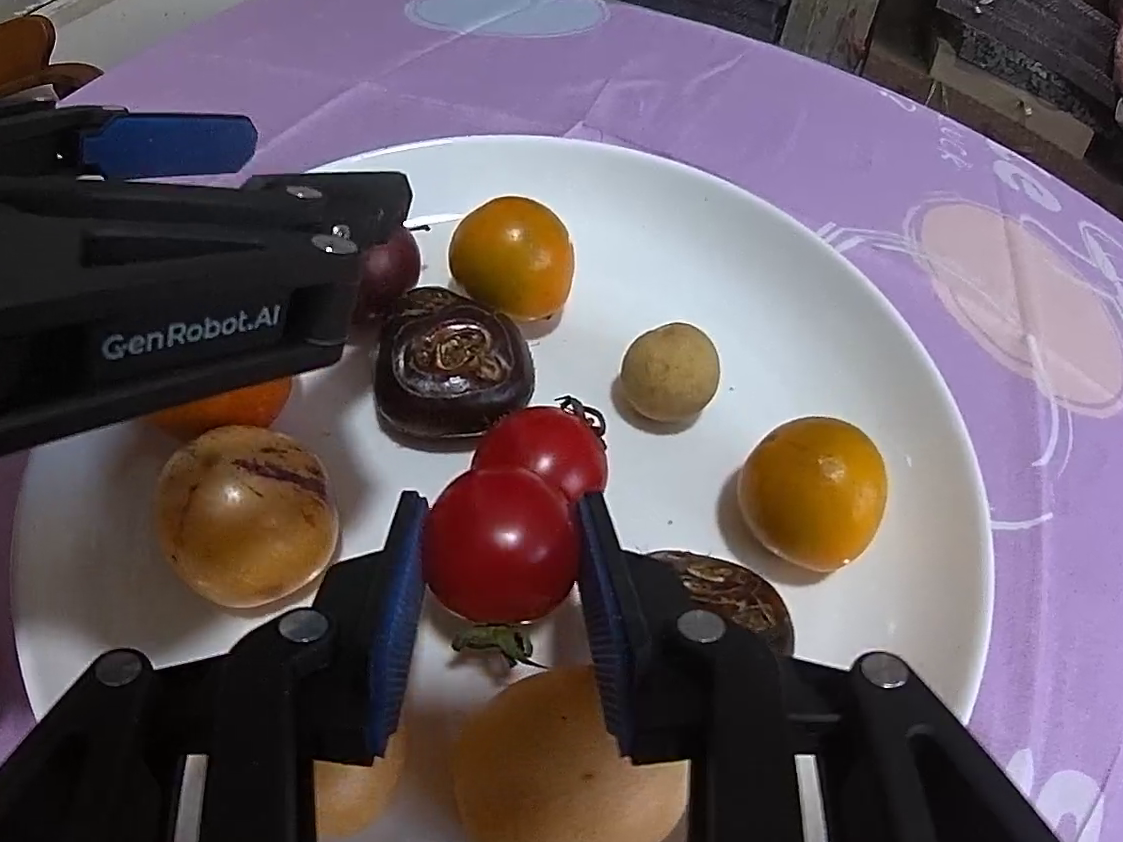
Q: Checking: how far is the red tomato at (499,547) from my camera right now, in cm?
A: 10.4
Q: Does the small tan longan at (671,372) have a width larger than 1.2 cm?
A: Yes.
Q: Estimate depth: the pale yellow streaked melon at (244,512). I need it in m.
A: 0.118
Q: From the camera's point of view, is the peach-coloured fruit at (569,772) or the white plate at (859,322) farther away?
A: white plate
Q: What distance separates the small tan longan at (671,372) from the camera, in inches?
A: 6.3
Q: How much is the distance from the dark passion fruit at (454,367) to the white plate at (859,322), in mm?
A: 126
